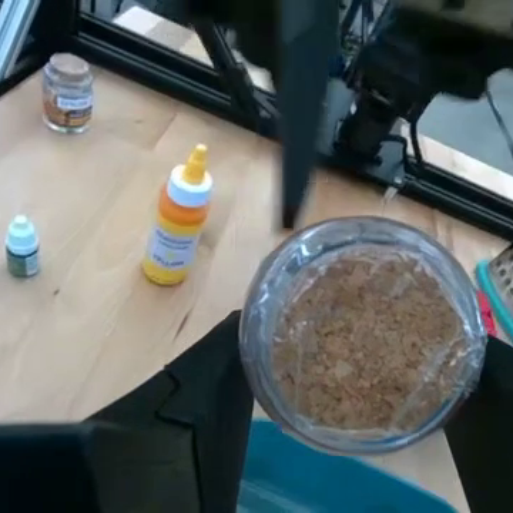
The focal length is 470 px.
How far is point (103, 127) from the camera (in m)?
0.451
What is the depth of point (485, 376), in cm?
7.7
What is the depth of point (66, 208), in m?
0.368
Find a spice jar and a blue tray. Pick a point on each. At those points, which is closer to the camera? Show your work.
Spice jar: pixel (66, 71), depth ≈ 39.1 cm
Blue tray: pixel (299, 479), depth ≈ 27.1 cm
Compare the depths: 27.1 < 39.1
Closer: blue tray
